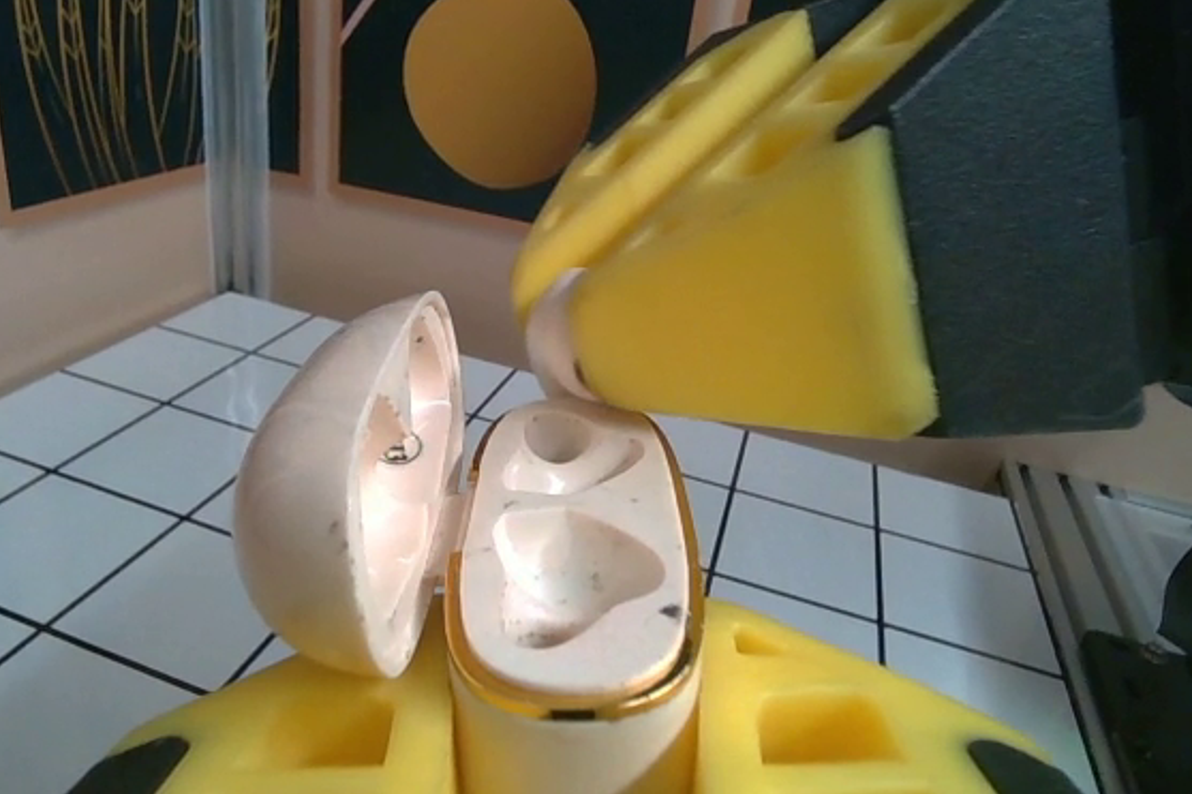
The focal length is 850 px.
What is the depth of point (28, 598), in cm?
42.6
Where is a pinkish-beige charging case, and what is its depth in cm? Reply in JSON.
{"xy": [563, 561], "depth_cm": 8.1}
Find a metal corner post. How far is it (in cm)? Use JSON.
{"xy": [225, 112], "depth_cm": 78.9}
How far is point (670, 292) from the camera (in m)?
0.092
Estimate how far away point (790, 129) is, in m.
0.096
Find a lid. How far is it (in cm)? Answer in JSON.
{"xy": [349, 474], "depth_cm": 6.4}
